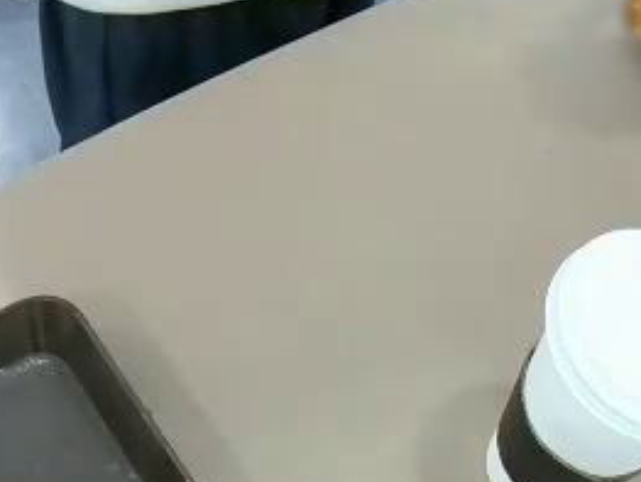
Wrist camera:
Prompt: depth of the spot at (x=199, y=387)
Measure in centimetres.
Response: 46.9 cm

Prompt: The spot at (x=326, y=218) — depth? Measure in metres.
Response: 0.537 m

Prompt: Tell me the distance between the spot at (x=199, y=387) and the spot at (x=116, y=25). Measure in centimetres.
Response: 36.9 cm

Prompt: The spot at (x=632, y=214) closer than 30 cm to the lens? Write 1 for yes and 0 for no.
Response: 0

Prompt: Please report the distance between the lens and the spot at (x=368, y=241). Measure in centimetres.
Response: 53.1 cm

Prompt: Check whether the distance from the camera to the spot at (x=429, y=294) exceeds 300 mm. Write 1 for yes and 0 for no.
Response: 1

